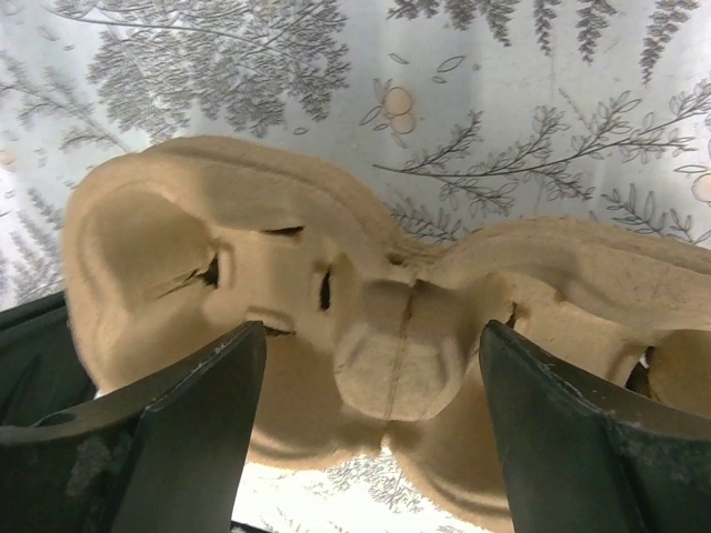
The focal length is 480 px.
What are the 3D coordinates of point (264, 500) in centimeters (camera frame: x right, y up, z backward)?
(-5.7, -14.7, -30.1)

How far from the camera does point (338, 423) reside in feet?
0.529

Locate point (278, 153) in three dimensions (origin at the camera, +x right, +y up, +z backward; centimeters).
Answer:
(-2.1, 3.0, -13.1)

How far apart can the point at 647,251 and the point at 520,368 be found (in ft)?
0.126

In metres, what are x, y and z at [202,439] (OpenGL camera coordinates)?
(-0.031, -0.035, -0.098)

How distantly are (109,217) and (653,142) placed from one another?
0.552 ft

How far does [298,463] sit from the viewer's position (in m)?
0.162

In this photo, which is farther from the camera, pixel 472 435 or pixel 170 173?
pixel 472 435

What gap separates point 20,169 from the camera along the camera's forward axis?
253 millimetres

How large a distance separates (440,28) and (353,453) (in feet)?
0.469

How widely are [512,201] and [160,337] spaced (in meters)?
0.135

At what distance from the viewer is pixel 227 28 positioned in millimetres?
182

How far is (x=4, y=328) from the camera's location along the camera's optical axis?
0.513 feet

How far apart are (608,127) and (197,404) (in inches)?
5.69

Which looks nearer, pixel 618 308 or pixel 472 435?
pixel 618 308

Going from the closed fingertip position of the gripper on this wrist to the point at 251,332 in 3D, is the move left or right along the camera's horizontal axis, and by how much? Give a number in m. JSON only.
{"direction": "left", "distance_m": 0.034}

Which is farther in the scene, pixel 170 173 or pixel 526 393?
pixel 170 173

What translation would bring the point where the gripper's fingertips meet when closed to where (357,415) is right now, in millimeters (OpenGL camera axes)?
(-4, -30, -10)

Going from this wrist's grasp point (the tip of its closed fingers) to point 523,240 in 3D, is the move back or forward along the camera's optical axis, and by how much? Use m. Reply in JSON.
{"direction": "back", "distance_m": 0.037}

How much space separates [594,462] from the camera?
70mm

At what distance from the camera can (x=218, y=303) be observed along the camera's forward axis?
0.623 feet

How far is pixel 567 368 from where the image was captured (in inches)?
3.98

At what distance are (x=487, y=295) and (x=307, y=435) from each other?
77 millimetres

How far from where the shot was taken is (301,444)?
161 mm

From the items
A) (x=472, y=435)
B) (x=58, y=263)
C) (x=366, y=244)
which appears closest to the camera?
(x=366, y=244)

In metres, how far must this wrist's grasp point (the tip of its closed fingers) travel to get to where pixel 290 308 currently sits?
0.044

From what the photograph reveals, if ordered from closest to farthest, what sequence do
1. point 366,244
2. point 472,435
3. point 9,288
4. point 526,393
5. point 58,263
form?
point 526,393 → point 366,244 → point 472,435 → point 58,263 → point 9,288
